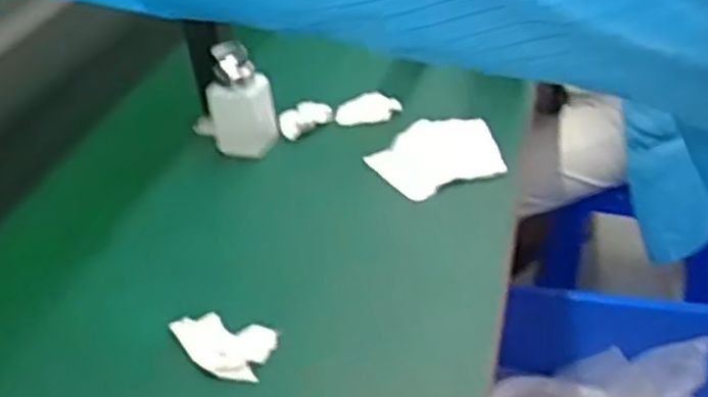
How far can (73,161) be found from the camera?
940mm

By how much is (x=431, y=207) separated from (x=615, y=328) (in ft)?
1.790

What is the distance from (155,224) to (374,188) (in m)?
0.224

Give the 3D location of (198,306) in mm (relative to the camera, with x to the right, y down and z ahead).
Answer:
(-134, 94, 728)

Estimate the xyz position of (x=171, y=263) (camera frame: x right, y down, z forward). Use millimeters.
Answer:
(-172, 61, 790)

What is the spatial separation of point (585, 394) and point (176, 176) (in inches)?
30.35

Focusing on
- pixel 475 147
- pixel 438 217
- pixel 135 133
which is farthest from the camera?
pixel 135 133

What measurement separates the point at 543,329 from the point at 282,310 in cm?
72.7

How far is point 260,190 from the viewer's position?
0.881 meters

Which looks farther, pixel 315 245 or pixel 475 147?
pixel 475 147

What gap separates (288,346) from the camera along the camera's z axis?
0.685 m

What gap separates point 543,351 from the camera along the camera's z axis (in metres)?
1.340

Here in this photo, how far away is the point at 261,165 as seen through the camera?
92.0 centimetres

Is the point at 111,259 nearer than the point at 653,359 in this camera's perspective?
Yes

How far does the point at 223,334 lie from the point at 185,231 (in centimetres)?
17.1

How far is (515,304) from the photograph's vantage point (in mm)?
1350

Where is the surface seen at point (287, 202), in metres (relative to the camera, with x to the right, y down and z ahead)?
(-0.068, 0.004, 0.858)

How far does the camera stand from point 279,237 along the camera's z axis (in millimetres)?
808

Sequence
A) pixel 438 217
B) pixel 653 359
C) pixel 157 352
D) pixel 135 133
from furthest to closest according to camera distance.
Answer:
1. pixel 653 359
2. pixel 135 133
3. pixel 438 217
4. pixel 157 352

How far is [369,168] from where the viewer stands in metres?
0.881

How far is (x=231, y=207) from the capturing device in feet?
2.831

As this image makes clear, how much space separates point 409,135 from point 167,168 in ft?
0.886

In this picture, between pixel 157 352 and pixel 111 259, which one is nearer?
pixel 157 352
